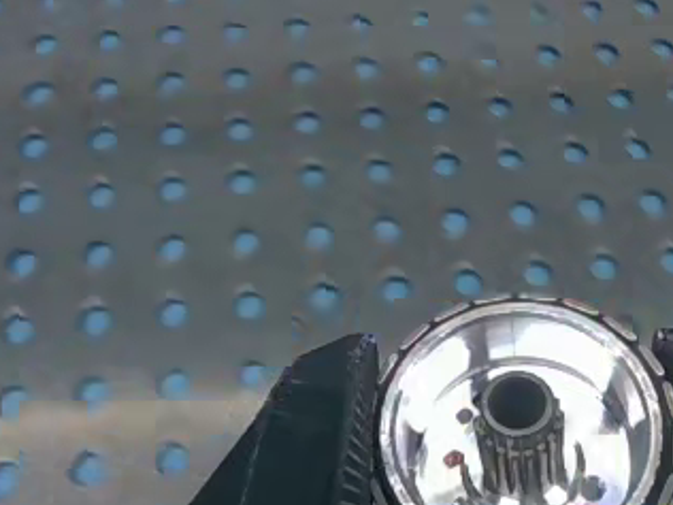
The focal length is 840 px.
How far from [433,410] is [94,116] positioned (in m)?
0.160

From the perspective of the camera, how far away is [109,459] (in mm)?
181

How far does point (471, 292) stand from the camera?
0.657 feet

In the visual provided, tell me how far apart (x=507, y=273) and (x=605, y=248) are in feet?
0.087

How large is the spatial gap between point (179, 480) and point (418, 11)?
5.79 inches

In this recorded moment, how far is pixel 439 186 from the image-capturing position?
21.5cm

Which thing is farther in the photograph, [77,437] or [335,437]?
[77,437]

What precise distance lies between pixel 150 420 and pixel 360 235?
6.6cm

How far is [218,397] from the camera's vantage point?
0.188m

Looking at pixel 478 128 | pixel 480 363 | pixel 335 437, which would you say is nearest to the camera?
pixel 335 437

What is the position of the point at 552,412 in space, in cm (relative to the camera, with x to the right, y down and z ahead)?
(2.3, 1.7, 8.7)

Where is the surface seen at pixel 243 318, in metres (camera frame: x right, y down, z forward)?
(-0.021, 0.015, 0.197)

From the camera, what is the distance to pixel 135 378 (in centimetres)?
19.0

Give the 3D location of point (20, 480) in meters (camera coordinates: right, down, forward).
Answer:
(-0.065, 0.047, 0.179)

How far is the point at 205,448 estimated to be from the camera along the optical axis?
183 mm

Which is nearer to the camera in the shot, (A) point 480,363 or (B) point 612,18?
(A) point 480,363

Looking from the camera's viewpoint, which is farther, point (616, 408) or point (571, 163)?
point (571, 163)

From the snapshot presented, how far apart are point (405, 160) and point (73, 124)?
0.087m

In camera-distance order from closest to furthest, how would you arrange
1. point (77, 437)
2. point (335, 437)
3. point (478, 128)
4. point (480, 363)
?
point (335, 437) < point (480, 363) < point (77, 437) < point (478, 128)

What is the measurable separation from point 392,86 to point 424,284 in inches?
2.42

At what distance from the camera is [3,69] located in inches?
9.25

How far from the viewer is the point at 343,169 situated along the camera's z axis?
21.8cm

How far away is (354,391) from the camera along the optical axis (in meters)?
0.085
